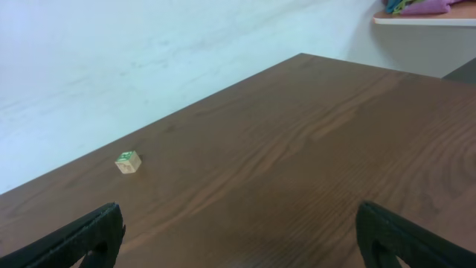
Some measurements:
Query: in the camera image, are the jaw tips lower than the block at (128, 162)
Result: yep
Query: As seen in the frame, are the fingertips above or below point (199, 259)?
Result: above
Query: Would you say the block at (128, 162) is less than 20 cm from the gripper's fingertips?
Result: nope
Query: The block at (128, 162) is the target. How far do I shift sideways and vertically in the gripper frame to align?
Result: 20.0 cm to the left, 16.2 cm down
